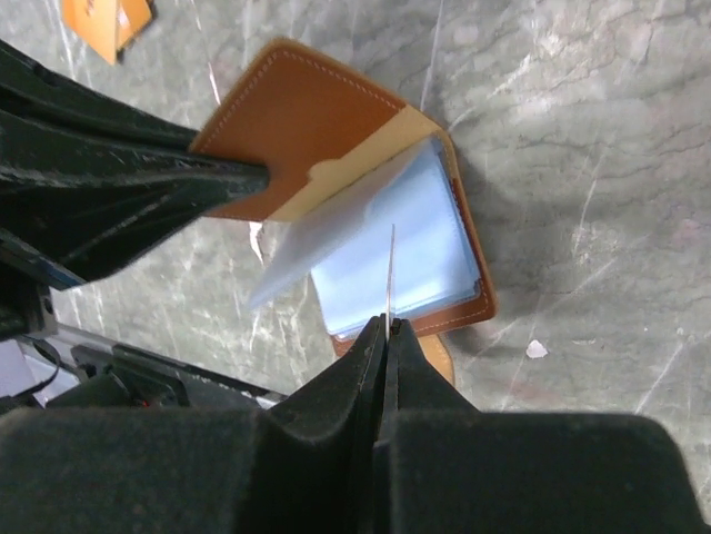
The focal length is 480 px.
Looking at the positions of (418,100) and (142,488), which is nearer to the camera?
(142,488)

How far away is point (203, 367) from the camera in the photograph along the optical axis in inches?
16.18

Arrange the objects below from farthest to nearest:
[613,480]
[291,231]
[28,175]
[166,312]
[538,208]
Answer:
1. [166,312]
2. [291,231]
3. [538,208]
4. [28,175]
5. [613,480]

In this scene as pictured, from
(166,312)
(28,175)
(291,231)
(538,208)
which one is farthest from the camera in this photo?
(166,312)

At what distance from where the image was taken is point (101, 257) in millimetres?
188

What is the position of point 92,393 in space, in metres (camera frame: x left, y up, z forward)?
(0.243, -0.117, 0.476)

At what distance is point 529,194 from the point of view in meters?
0.184

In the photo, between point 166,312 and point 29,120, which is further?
point 166,312

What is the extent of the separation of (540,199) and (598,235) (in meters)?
0.026

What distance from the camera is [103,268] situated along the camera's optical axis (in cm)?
19.1

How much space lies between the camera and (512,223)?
0.632ft

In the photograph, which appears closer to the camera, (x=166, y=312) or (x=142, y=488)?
(x=142, y=488)

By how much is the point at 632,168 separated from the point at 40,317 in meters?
0.211

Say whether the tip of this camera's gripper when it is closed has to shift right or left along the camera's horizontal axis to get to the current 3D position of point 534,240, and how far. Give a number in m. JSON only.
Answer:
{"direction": "right", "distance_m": 0.062}

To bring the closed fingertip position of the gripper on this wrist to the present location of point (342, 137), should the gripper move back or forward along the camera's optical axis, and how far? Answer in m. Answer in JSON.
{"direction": "forward", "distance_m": 0.045}

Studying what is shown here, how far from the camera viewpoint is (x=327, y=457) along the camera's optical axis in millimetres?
46

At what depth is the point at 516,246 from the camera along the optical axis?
7.70 inches

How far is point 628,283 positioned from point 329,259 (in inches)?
5.28

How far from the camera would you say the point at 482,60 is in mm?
176

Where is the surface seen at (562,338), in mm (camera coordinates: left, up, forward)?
(-89, -31, 198)

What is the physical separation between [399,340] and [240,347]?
0.265 meters

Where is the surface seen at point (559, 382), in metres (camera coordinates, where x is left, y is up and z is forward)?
(-0.091, -0.051, 0.207)

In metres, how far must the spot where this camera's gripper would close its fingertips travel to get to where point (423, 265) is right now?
0.056

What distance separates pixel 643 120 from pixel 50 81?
0.186 m

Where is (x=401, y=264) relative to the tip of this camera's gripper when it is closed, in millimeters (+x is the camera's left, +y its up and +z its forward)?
(-9, 19, 57)

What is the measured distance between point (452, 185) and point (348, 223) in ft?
0.150

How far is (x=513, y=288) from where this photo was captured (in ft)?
0.669
